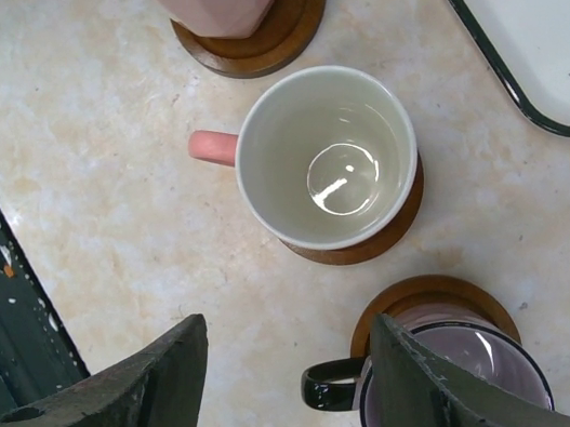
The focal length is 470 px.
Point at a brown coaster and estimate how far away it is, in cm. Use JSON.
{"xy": [251, 56], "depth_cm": 31.4}
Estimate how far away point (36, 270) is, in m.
0.365
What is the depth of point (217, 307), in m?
0.341
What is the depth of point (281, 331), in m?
0.334
